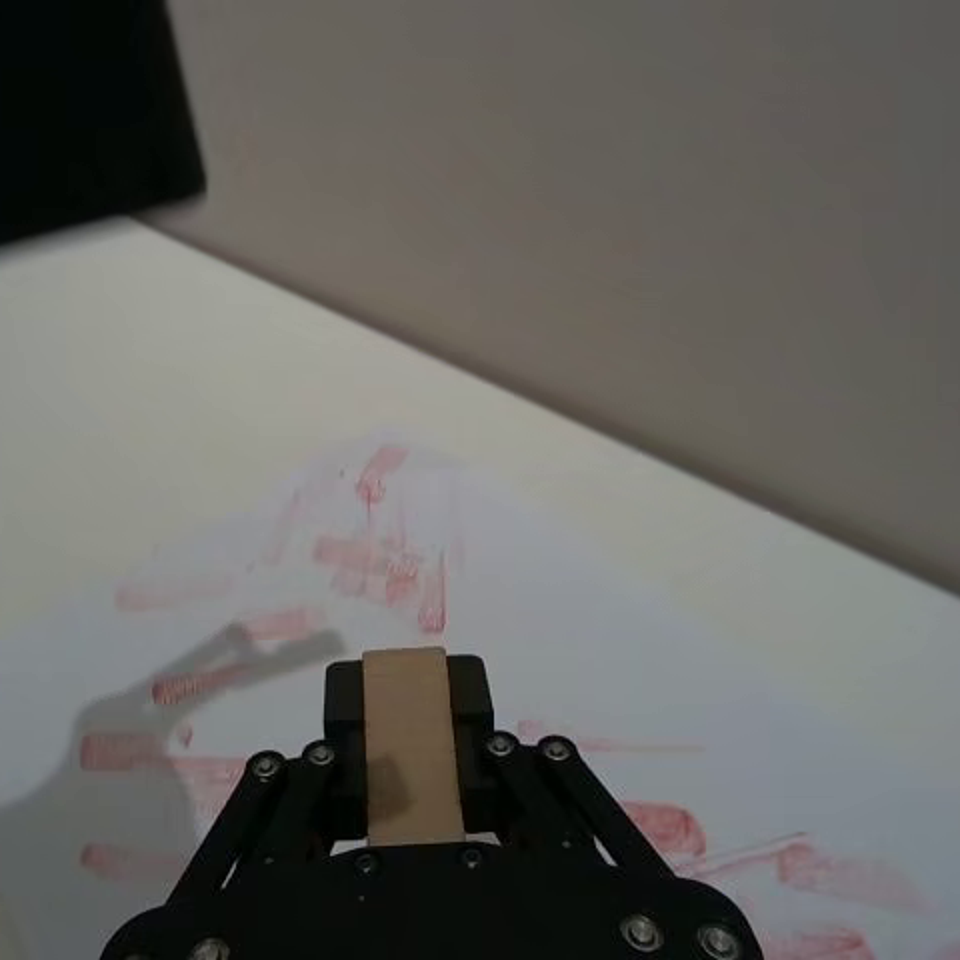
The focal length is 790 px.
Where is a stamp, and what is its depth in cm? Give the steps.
Location: (411, 745)
Edge pixels: (364, 749), (454, 743)
Span in pixels = sqrt((454 - 364)**2 + (749 - 743)**2) = 90 px
True span ~ 1.7 cm
Depth = focal length * true span / span in pixels = 790 * 1.7 / 90 = 14.9 cm
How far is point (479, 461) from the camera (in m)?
0.33
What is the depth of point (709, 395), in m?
0.31
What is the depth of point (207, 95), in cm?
43.3
